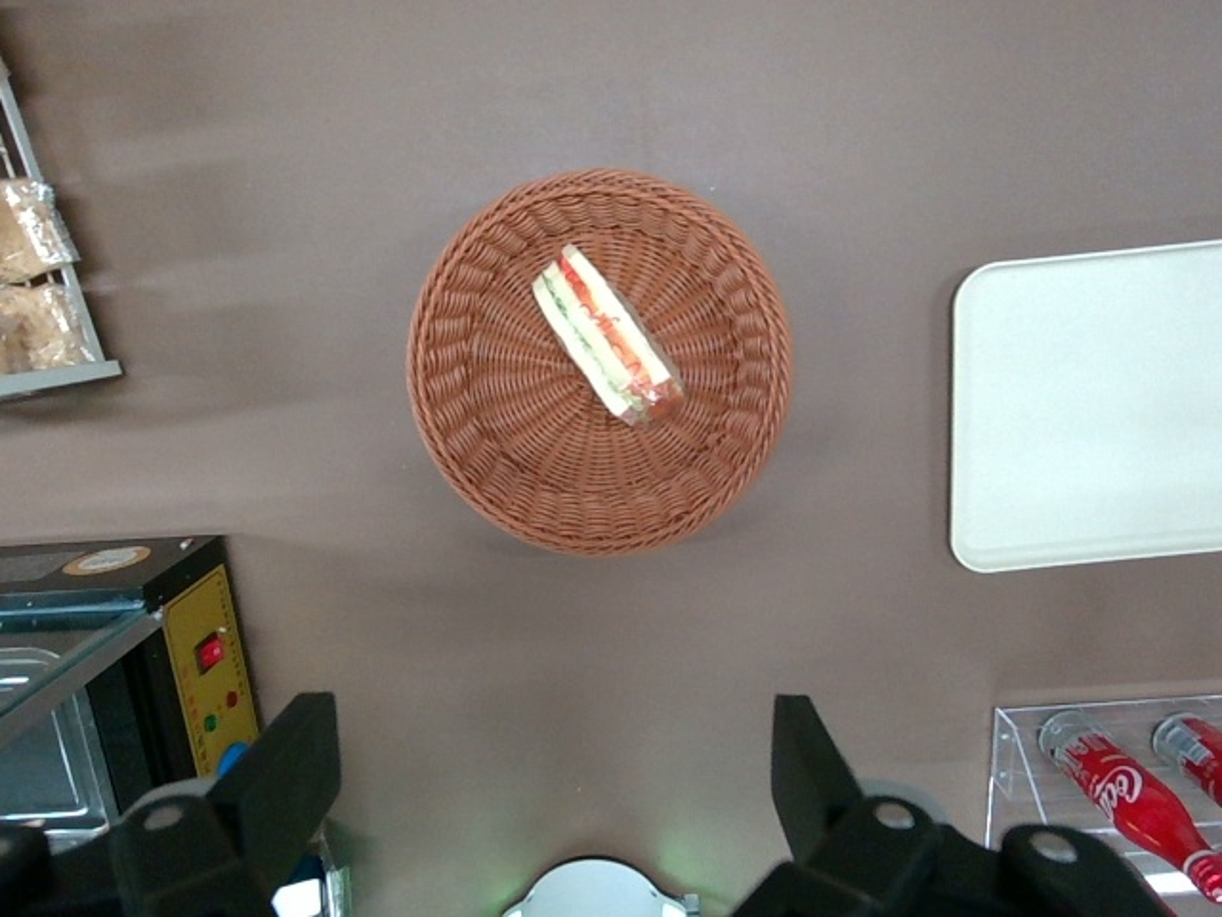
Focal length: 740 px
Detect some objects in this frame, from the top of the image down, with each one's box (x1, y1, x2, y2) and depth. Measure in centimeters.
1. round brown wicker basket: [409, 170, 792, 556]; 61.8 cm
2. white rectangular tray: [951, 241, 1222, 571]; 61.7 cm
3. packaged bread: [533, 245, 684, 424]; 51.6 cm
4. packaged bread: [0, 283, 97, 373]; 58.3 cm
5. clear plastic bin: [985, 695, 1222, 917]; 71.4 cm
6. red soda bottle: [1039, 711, 1222, 904]; 60.0 cm

